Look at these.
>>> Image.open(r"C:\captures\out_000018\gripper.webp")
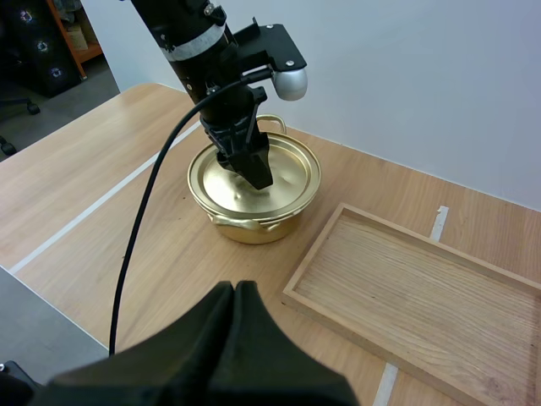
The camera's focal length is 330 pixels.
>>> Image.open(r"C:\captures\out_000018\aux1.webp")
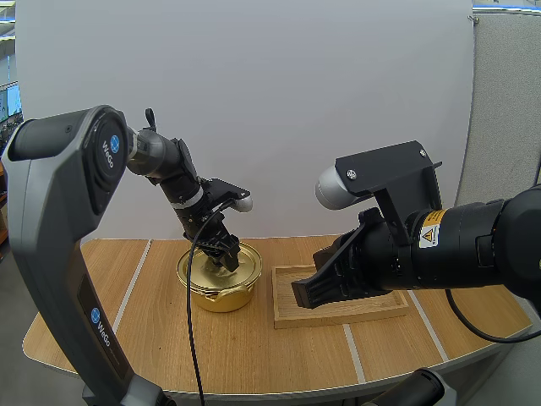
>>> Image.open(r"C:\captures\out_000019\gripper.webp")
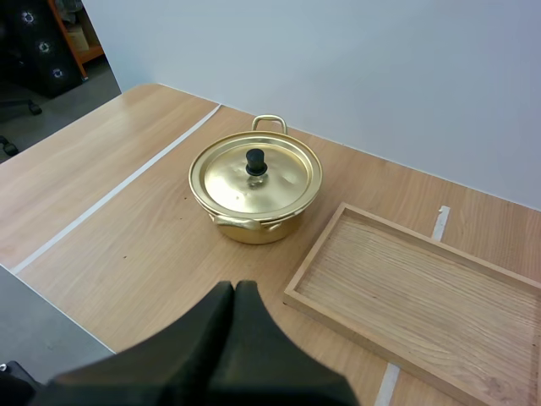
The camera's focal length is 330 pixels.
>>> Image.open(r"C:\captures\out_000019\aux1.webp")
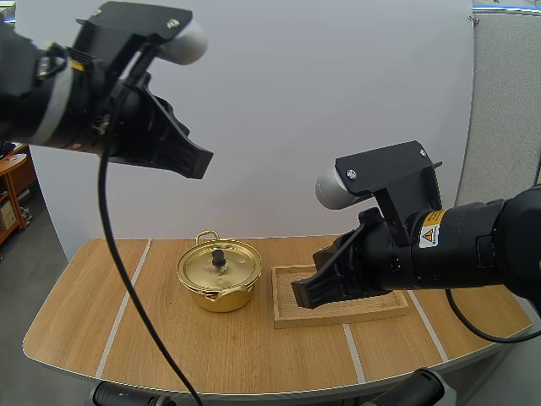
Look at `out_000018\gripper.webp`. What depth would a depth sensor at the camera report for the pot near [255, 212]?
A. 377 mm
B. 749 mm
A
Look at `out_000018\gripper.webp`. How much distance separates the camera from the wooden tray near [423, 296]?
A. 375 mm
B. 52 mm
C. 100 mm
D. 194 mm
A
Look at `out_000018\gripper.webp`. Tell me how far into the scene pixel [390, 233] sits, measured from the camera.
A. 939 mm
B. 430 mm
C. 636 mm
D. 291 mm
B
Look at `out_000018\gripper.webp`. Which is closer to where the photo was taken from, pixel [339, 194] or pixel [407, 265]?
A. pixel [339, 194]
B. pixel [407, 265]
B
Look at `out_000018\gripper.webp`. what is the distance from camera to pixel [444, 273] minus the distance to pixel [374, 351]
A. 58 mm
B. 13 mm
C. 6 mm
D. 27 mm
A
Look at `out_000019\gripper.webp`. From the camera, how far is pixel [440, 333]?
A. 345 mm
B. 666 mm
A
